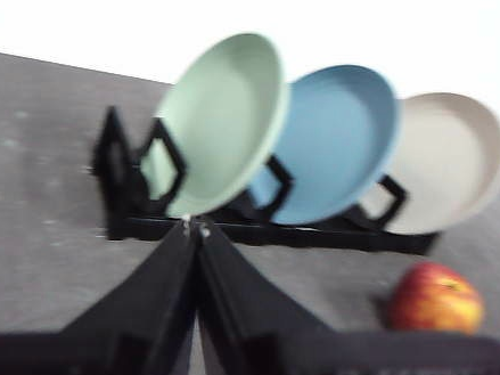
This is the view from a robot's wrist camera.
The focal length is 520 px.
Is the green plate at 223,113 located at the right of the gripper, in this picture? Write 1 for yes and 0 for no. 1
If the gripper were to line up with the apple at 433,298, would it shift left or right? Right.
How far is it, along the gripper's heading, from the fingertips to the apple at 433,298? ~25.0cm.
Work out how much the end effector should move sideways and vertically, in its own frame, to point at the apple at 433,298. Right 20.3cm, then down 21.9cm.
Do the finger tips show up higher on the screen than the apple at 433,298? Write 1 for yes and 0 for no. 1.
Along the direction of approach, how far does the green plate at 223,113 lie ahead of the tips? ~38.9cm.
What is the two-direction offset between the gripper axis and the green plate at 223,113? Right 2.9cm, then down 10.0cm.
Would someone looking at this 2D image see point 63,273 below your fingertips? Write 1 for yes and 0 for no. 1.
